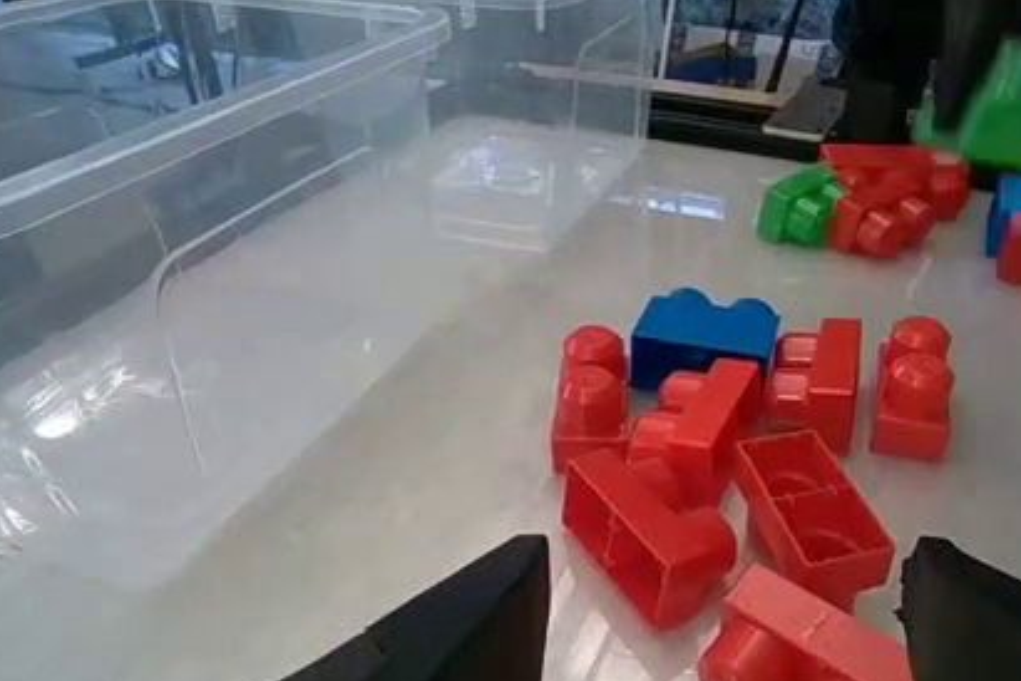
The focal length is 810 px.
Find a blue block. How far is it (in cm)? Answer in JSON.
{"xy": [694, 331], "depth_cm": 36.8}
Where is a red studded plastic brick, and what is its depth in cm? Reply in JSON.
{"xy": [813, 379], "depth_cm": 34.0}
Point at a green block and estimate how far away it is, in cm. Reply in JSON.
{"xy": [808, 177], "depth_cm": 51.6}
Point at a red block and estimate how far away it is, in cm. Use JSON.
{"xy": [793, 654], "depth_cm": 23.7}
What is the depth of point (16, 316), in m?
0.213
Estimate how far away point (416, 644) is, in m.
0.073
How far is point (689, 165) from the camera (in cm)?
61.9
